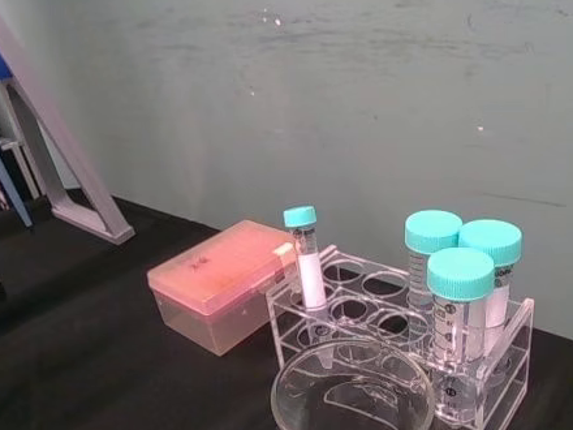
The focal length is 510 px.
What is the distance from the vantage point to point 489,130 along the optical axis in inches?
24.80

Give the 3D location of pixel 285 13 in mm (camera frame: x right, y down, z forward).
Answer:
(0, -297, 768)

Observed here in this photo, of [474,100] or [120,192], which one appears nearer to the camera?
[474,100]

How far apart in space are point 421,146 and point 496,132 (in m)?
0.110

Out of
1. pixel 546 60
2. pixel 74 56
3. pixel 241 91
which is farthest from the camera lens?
pixel 74 56

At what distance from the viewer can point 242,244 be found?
46.2 cm

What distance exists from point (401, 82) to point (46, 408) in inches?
21.71

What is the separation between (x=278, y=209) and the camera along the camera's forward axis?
0.973 metres

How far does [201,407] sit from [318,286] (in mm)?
124

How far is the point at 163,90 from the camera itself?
3.472 ft

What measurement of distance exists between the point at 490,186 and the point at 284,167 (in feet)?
1.219

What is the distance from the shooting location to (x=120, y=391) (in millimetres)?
393

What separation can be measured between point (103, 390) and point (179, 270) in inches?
4.31

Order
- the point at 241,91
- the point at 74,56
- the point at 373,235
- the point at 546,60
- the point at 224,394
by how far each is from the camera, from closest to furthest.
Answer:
1. the point at 224,394
2. the point at 546,60
3. the point at 373,235
4. the point at 241,91
5. the point at 74,56

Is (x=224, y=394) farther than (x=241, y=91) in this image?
No

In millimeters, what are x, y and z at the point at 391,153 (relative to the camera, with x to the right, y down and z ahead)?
(153, -90, 744)

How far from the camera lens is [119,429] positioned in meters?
0.360

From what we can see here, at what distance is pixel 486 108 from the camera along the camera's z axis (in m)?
0.621

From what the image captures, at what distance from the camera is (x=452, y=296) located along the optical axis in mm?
252

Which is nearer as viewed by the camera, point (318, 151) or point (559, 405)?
point (559, 405)

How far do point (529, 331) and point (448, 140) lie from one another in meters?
0.414

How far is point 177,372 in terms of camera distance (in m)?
0.402

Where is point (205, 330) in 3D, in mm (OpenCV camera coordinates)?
(-64, 91, 405)
